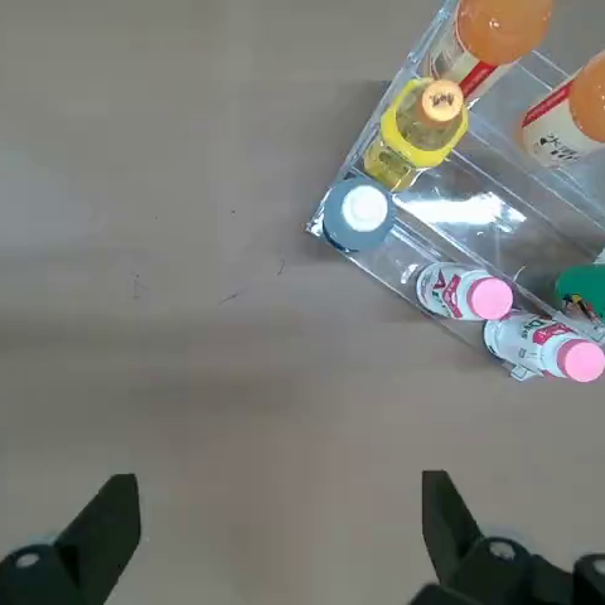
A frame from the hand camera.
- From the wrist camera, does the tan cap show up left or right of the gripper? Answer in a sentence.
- Relative to the gripper, the tan cap is on the right.
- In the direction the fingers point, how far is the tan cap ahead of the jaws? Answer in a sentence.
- The forward offset of the tan cap from the gripper's fingertips along the gripper's axis is 0.196 m.
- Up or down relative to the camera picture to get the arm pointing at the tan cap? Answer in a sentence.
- In the gripper's camera frame, the direction toward the tan cap is up.
